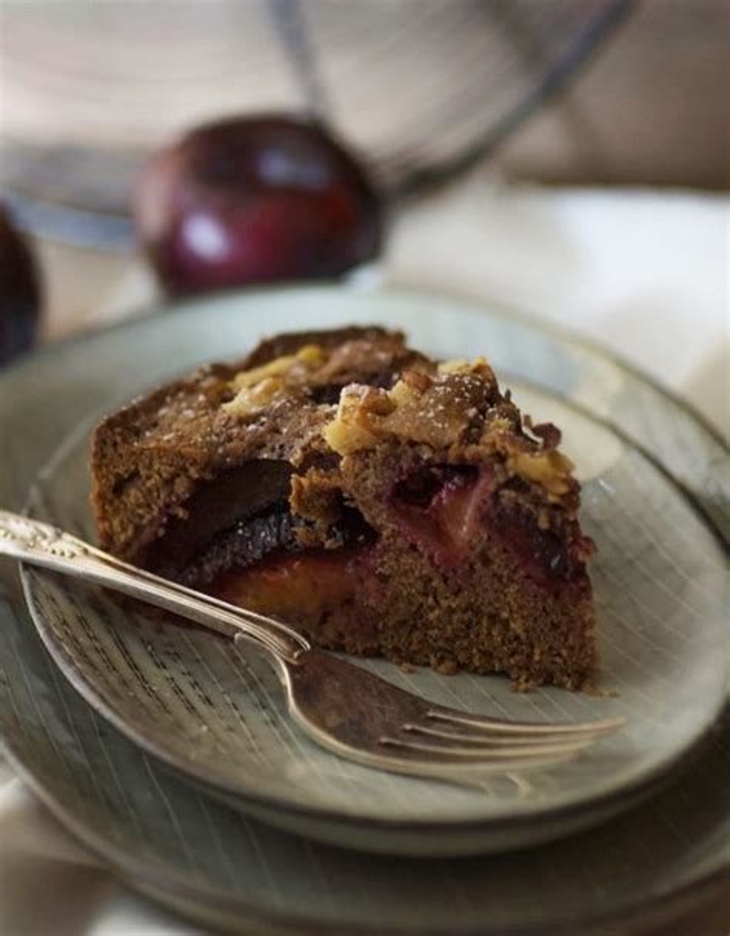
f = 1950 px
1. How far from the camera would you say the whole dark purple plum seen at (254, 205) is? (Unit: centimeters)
About 47.5 centimeters.
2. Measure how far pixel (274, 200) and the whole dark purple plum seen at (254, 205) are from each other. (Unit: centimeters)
About 0.5 centimeters.
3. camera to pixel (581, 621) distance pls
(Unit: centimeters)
About 33.8 centimeters.
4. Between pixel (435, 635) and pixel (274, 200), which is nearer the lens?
Pixel (435, 635).
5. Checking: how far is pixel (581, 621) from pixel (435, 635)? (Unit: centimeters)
About 2.7 centimeters.
